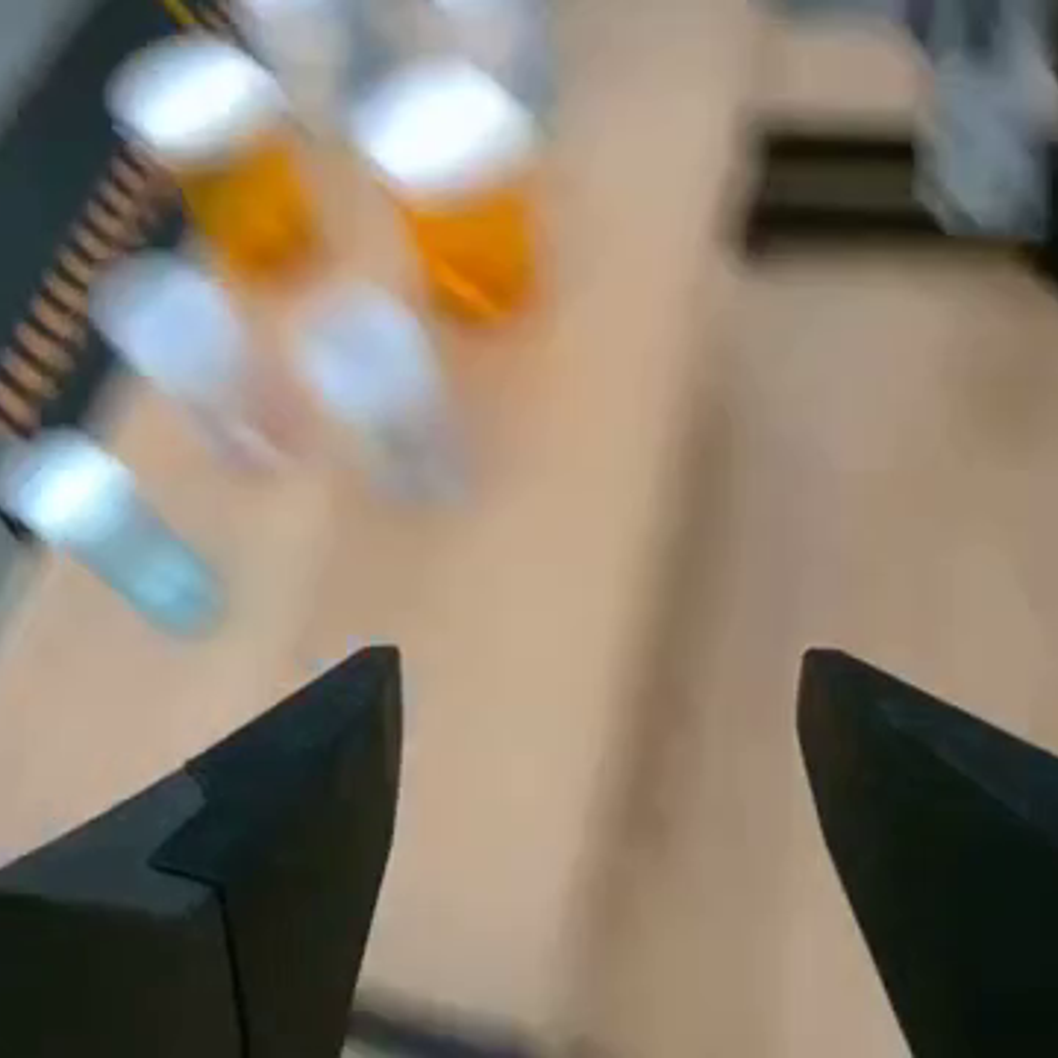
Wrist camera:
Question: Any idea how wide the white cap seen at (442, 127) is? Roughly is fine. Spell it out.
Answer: Four centimetres

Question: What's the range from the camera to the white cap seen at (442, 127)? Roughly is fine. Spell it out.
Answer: Twenty-seven centimetres

